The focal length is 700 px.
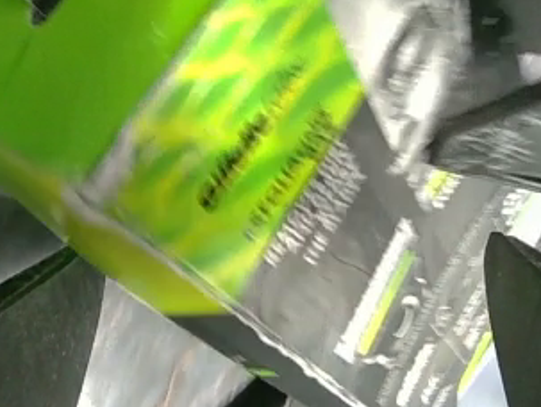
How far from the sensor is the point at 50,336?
0.400ft

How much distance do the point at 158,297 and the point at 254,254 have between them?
2.0 cm

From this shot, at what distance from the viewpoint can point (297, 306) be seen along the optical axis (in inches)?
5.48

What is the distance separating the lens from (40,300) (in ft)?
0.381

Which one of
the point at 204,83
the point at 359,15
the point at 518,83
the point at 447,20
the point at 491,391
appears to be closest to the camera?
the point at 204,83

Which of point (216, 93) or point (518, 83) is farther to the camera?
point (518, 83)

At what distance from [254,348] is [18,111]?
6.8 cm

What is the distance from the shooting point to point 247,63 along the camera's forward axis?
10.4cm

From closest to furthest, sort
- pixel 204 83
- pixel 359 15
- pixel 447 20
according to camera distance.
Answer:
pixel 204 83, pixel 359 15, pixel 447 20

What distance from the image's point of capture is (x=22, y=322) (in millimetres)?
110

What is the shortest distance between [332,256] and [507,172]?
5.1cm

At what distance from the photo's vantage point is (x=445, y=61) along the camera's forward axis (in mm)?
149

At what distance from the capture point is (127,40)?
0.312 feet

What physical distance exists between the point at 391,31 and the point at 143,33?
54mm

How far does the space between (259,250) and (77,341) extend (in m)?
0.041

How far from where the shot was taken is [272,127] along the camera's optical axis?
0.374 feet

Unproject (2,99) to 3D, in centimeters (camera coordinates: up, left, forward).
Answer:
(1.5, 3.8, 9.9)

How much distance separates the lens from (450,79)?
0.155m

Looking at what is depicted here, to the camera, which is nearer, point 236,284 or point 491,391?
point 236,284

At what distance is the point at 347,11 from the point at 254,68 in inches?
0.90

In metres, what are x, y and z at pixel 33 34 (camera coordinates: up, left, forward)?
(0.024, 0.034, 0.101)

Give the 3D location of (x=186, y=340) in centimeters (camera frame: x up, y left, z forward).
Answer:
(-3.8, 2.3, 20.1)
